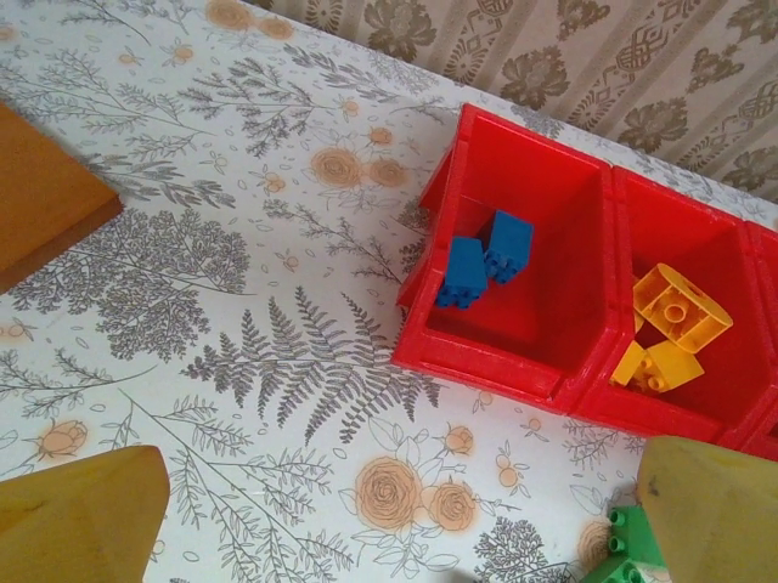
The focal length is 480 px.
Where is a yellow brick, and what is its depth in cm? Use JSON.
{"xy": [669, 300], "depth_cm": 33.3}
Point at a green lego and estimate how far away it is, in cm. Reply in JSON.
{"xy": [630, 539], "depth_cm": 29.0}
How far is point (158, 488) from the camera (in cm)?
9.3
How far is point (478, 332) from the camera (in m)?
0.340
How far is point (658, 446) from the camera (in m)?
0.088
